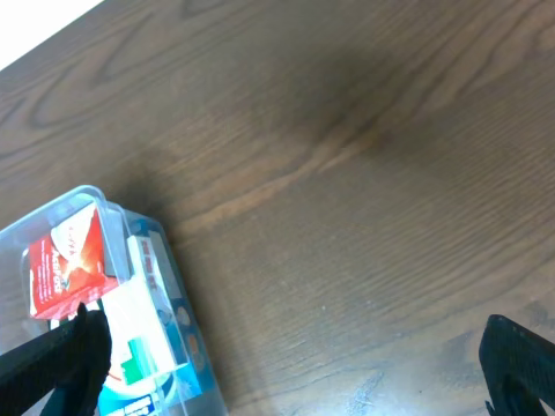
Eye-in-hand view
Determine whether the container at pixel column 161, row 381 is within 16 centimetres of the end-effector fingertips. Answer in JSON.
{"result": false}
